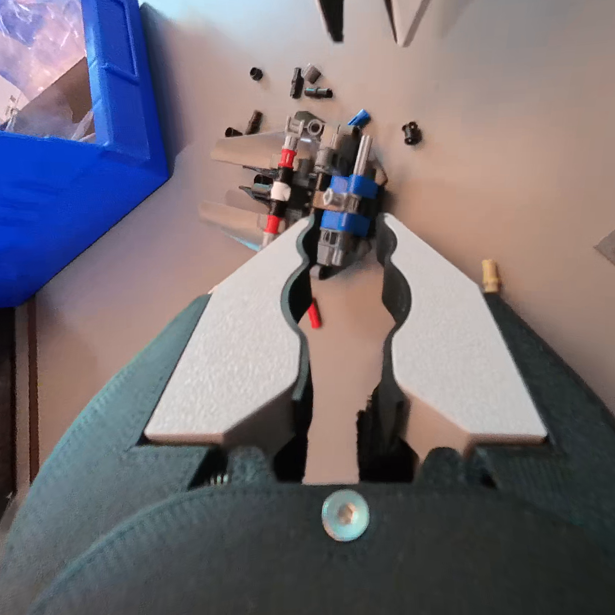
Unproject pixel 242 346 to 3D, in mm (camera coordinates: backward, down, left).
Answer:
(-83, 7, 13)

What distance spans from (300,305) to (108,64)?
22.8cm

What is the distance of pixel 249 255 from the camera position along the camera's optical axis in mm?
218

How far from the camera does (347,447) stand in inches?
7.02

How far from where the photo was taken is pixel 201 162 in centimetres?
24.8

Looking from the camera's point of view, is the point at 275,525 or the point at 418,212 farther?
the point at 418,212

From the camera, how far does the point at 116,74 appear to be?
23.3cm

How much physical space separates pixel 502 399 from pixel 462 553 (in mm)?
29

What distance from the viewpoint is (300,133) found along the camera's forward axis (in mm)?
160

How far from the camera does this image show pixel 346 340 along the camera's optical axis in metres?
0.178

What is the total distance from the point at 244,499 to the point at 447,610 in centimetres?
2.8

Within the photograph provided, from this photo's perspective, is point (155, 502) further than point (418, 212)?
No

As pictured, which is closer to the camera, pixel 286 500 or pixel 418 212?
pixel 286 500

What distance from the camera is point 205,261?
0.242 m

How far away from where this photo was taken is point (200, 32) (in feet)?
0.824

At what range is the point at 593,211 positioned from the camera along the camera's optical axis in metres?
0.115

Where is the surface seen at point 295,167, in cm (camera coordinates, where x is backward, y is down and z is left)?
(-16.6, -6.6, 0.5)

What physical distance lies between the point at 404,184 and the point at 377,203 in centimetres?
1.5

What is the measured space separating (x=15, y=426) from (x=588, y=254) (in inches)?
19.19

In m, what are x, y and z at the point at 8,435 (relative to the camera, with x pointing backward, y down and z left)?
(-0.402, 0.114, 0.275)
